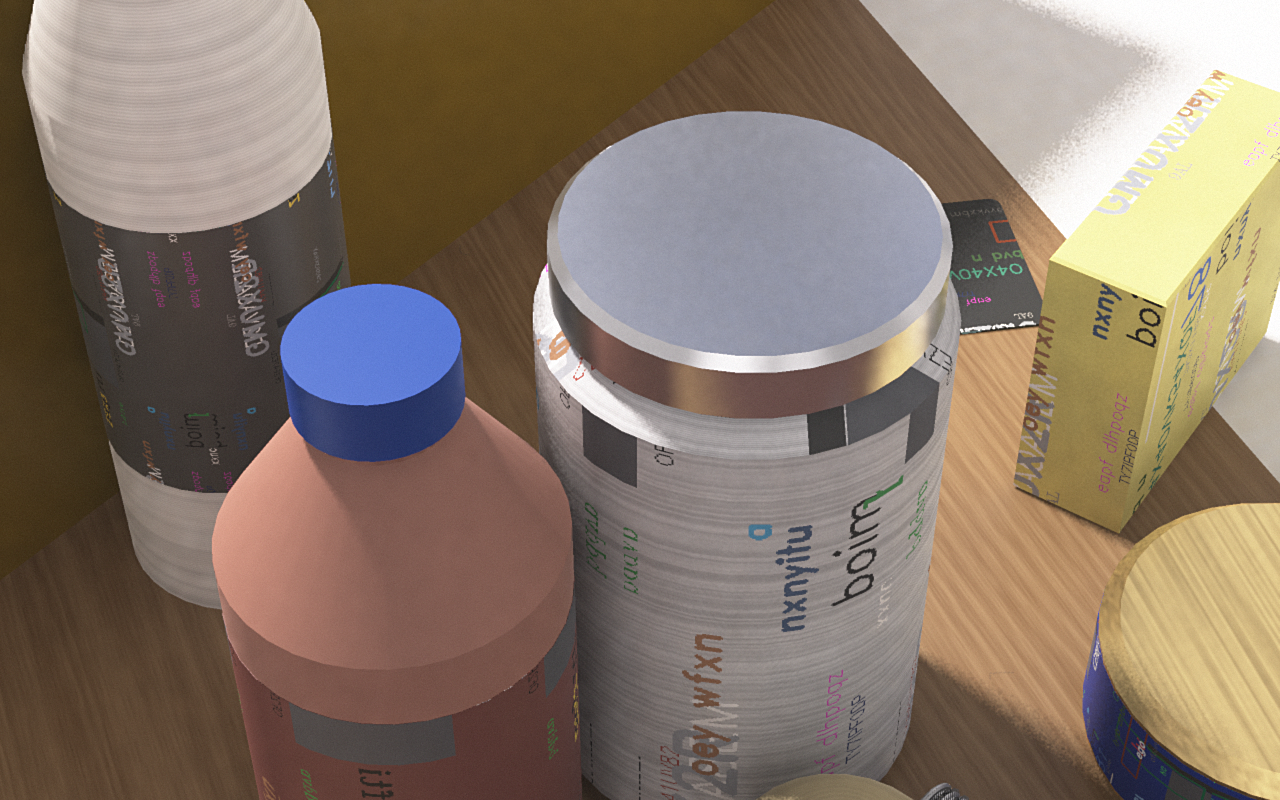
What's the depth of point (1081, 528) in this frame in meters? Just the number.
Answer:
0.547
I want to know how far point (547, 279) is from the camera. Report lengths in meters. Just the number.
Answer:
0.428
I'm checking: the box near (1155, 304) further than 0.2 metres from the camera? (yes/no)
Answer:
Yes
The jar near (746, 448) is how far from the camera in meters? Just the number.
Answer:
0.396
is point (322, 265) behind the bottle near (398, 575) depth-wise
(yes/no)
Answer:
Yes
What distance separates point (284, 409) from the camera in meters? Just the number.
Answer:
0.490
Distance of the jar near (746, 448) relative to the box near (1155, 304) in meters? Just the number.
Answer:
0.141
